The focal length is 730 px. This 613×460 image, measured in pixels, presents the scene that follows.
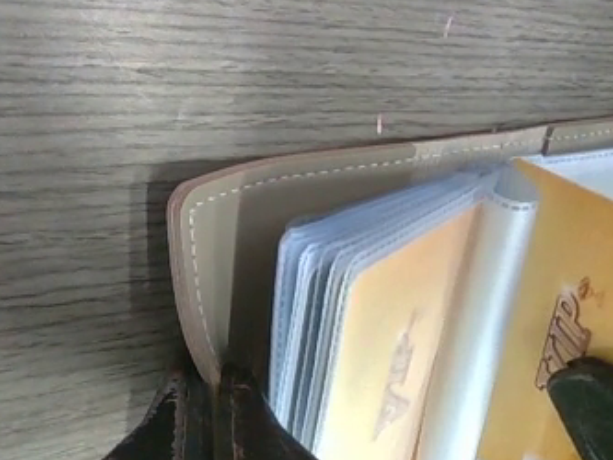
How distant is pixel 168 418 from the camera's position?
107 millimetres

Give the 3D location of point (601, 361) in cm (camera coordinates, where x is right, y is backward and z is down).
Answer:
(6.3, -16.1, 2.9)

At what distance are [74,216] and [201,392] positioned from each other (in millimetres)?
37

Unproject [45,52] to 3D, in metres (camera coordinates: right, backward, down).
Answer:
(-0.038, -0.105, -0.026)

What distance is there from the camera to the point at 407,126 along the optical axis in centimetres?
15.3

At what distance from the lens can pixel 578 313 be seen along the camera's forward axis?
6.35 inches

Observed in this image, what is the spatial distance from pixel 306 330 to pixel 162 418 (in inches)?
1.27

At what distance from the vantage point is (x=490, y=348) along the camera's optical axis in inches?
6.81

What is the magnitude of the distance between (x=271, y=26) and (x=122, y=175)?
36 millimetres

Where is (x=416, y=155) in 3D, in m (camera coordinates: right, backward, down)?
(0.023, -0.157, -0.015)

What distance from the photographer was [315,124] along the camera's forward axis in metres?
0.14

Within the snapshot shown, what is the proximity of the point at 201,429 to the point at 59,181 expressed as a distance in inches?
1.81

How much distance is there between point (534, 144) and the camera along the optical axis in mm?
178

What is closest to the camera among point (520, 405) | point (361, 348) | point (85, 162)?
point (85, 162)

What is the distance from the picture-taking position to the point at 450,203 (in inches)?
5.92

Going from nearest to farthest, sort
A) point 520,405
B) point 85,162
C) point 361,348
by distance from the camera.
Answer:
point 85,162 → point 361,348 → point 520,405

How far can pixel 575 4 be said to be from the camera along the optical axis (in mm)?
167

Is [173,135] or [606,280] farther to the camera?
[606,280]

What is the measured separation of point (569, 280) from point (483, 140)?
0.04 m

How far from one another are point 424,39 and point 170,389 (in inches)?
3.24

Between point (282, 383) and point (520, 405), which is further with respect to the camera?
point (520, 405)

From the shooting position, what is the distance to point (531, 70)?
6.60 inches

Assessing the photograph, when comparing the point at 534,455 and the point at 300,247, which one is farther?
the point at 534,455
